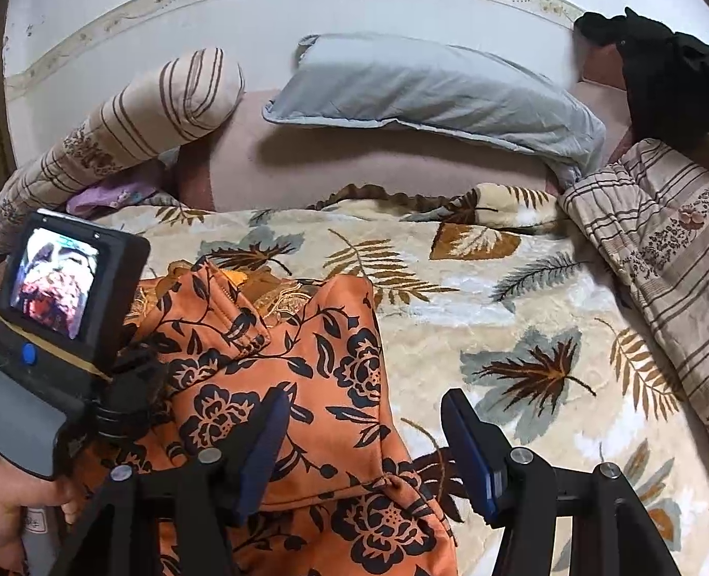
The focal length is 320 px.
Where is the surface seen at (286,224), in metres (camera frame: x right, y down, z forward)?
(-0.102, -0.097, 0.470)

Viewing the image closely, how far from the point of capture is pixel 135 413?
12.1 centimetres

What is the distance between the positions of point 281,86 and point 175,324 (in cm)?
68.1

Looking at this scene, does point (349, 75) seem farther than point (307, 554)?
Yes

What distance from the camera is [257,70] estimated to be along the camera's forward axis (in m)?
0.64

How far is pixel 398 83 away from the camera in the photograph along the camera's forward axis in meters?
0.39

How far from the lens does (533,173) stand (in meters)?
0.51

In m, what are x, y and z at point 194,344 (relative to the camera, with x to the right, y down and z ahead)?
(-0.137, 0.046, 0.246)

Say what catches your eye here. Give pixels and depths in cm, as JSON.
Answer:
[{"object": "grey pillow", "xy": [435, 88], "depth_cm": 39.0}]

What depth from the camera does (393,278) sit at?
0.39m

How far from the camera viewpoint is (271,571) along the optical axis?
0.13 metres

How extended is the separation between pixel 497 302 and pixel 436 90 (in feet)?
1.03

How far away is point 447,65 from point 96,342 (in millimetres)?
528

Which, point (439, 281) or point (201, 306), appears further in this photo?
point (439, 281)

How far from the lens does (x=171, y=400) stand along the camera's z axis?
0.749 feet

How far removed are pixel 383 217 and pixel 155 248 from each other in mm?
361

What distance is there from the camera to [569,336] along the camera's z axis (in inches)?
11.92

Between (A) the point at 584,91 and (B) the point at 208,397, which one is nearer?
(B) the point at 208,397
